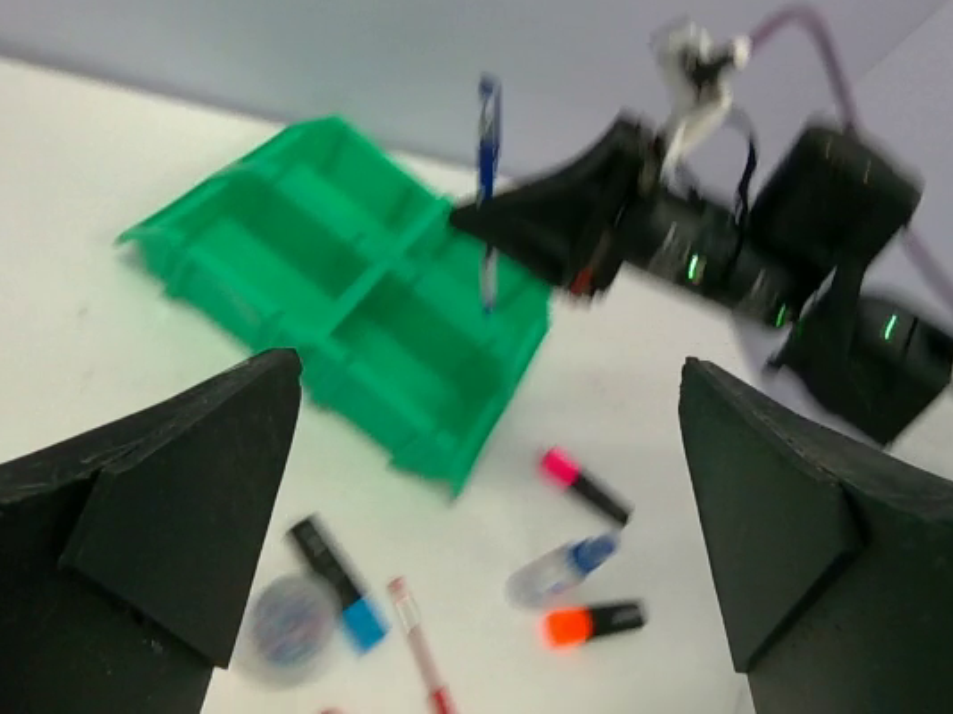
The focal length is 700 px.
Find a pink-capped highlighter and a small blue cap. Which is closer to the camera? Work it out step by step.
Pink-capped highlighter: pixel (563, 472), depth ≈ 68.0 cm
Small blue cap: pixel (364, 625), depth ≈ 50.7 cm
Depths: 50.7 < 68.0
Answer: small blue cap
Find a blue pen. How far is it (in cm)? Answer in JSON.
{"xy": [488, 188], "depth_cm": 42.0}
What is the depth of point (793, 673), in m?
0.09
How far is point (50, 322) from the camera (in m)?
0.52
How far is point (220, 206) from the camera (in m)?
0.63
